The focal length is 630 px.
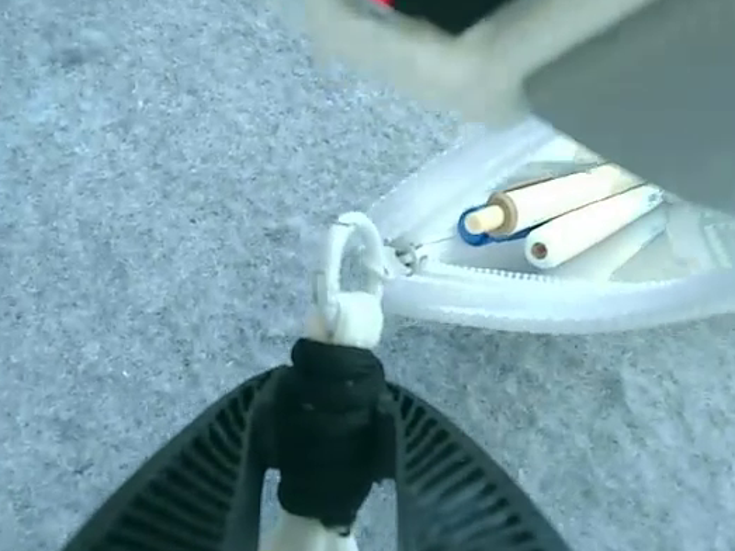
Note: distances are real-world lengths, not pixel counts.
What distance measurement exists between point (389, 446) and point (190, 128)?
0.713ft

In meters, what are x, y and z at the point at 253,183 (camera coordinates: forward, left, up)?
(0.272, 0.049, 0.040)

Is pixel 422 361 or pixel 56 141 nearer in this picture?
pixel 422 361

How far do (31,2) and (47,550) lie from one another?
0.265 metres

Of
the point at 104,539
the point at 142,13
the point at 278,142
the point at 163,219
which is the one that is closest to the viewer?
the point at 104,539

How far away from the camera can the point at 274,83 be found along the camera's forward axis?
1.007ft

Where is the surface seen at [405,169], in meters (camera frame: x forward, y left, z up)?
(0.286, -0.017, 0.048)

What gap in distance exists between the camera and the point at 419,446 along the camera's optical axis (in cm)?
10.2

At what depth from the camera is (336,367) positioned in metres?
0.110

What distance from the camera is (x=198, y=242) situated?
0.831 feet

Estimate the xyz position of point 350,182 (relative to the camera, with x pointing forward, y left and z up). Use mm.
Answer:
(279, 7, 41)

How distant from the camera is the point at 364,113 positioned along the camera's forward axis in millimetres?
303

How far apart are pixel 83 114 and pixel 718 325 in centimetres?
28.6

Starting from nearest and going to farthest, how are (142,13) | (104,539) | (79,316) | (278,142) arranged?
(104,539)
(79,316)
(278,142)
(142,13)

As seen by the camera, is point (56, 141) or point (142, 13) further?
point (142, 13)

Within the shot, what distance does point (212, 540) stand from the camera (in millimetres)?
82

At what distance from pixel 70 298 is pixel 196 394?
0.061 meters

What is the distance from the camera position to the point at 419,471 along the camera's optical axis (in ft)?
0.314

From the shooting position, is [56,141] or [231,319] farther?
[56,141]

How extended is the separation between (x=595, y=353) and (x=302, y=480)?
168 millimetres

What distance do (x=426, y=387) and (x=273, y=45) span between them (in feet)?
0.640

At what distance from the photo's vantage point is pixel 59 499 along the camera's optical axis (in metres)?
0.197

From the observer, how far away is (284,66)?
314 mm
